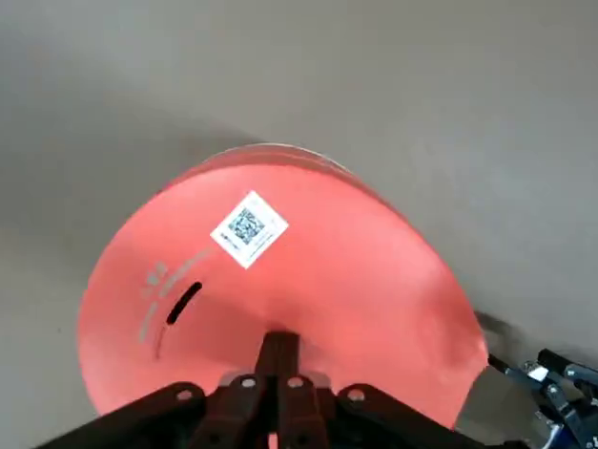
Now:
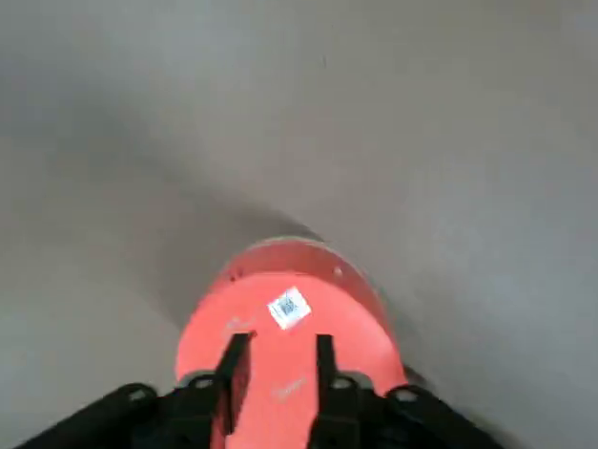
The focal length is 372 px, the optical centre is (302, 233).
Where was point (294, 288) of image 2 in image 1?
[254, 196]
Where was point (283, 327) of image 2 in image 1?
[244, 263]
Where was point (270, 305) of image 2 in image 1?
[217, 231]
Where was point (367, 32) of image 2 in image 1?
out of view
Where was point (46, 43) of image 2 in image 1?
out of view
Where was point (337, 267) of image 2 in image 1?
[318, 160]
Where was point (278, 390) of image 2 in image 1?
hidden
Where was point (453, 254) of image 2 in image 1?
[468, 147]
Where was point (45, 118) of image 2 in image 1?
out of view
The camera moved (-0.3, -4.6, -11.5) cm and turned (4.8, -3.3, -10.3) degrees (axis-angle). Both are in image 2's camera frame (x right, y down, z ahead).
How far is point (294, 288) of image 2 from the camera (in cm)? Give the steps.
Match in image 1: (254, 196)
Lens distortion: small
Corrected for the turn = (254, 196) rotated by (-4.8, 3.3, 10.3) degrees = (280, 221)
Disparity in y = 221 - 288 = -67 px
Pixels from centre = 221 - 233 = -12 px
Depth = (focal length * move down - pixels from centre * move ahead) / disparity = (372 * (-4.6) - (-12) * (-11.5)) / (-67) = (-1711.2 - 138) / (-67) = -1849.2 / (-67) = 27.6 cm
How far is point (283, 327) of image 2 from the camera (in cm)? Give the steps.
Match in image 1: (244, 263)
Lens distortion: small
Corrected for the turn = (244, 263) rotated by (-4.8, 3.3, 10.3) degrees = (258, 285)
Disparity in y = 285 - 327 = -42 px
Pixels from centre = 285 - 233 = 52 px
Depth = (focal length * move down - pixels from centre * move ahead) / disparity = (372 * (-4.6) - 52 * (-11.5)) / (-42) = (-1711.2 - (-598)) / (-42) = -1113.2 / (-42) = 26.5 cm
